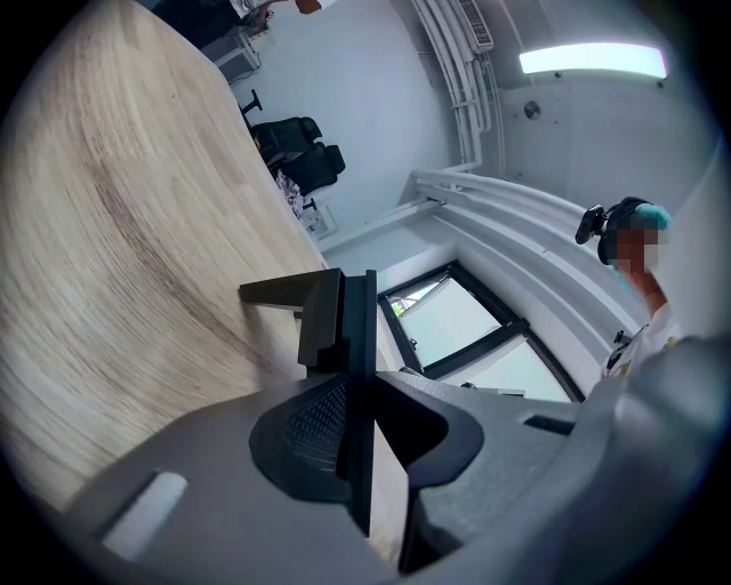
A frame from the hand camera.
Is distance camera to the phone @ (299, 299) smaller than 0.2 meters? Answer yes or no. yes
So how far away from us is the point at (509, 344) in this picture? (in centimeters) approximately 99 centimeters
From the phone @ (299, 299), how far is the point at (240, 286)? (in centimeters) approximately 7 centimeters
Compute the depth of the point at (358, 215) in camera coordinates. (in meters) approximately 2.29 meters
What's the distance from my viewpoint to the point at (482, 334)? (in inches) approximately 50 inches
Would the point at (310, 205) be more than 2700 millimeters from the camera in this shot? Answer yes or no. no
